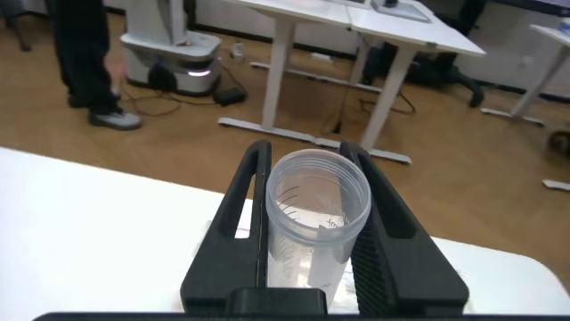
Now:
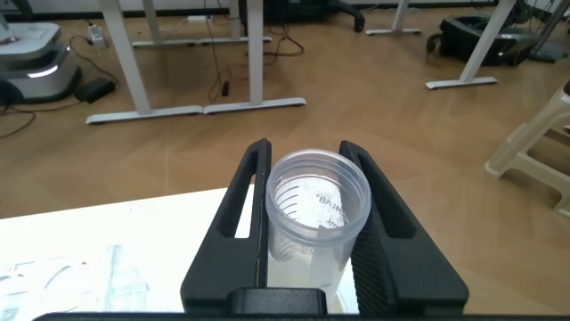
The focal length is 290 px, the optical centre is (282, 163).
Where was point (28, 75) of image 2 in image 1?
[188, 73]
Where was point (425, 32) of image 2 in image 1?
[548, 126]
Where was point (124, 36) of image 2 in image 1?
[280, 63]
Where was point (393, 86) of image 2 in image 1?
[503, 172]
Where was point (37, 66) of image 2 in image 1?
[196, 67]
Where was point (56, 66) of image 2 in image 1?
[209, 71]
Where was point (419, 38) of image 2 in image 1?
[540, 131]
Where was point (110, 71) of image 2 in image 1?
[243, 84]
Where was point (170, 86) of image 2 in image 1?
[289, 111]
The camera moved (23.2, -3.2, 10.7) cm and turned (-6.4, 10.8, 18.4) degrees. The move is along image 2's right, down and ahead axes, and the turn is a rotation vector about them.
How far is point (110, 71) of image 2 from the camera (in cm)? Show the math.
Same point in image 1: (243, 84)
Lens distortion: small
Without the rotation = (243, 84) rotated by (6.4, -10.8, -18.4) degrees = (152, 70)
Parallax in x = 152 - 110 = 42 px
Pixels from centre = 152 - 282 = -130 px
Depth = (focal length × move right - pixels from centre × move ahead) / parallax = (290 × 23.2 - (-130) × 10.7) / 42 = (6728 - (-1391)) / 42 = 8119 / 42 = 193.3 cm
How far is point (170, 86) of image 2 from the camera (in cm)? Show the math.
Same point in image 1: (289, 111)
Lens distortion: small
Without the rotation = (289, 111) rotated by (6.4, -10.8, -18.4) degrees = (211, 85)
Parallax in x = 211 - 170 = 41 px
Pixels from centre = 211 - 282 = -71 px
Depth = (focal length × move right - pixels from centre × move ahead) / parallax = (290 × 23.2 - (-71) × 10.7) / 41 = (6728 - (-759.7)) / 41 = 7487.7 / 41 = 182.6 cm
